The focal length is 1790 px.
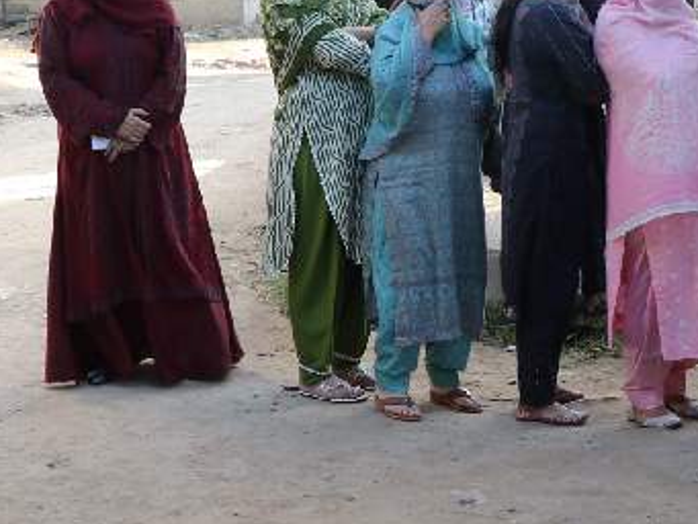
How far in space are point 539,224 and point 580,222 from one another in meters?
0.14

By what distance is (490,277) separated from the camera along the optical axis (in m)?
7.68

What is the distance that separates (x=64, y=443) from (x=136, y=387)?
0.72 metres

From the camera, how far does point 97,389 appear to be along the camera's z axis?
253 inches

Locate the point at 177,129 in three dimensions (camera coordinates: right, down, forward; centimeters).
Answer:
(-61, -47, 643)

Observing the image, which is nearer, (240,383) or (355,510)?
(355,510)

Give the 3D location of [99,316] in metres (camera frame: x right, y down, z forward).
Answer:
(-0.87, 0.19, 6.35)

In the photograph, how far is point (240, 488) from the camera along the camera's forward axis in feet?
17.1

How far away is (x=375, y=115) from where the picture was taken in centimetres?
583

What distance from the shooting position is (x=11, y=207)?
1059cm

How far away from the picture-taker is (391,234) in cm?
585

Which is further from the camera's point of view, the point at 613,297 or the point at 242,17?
the point at 242,17

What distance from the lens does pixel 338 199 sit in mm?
6012

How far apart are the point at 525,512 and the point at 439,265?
3.83 ft

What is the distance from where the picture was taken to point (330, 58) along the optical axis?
6.01 meters

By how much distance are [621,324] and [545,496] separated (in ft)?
3.29

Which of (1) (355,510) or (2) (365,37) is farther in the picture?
(2) (365,37)

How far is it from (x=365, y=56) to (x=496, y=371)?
1.45 m

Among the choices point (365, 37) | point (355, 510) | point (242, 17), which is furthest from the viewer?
point (242, 17)

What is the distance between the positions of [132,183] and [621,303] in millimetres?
1773

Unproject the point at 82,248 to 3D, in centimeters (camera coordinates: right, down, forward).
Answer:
(-92, -4, 631)

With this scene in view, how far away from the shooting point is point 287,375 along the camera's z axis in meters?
6.64

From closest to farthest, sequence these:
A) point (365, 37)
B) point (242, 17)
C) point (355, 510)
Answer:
point (355, 510) → point (365, 37) → point (242, 17)
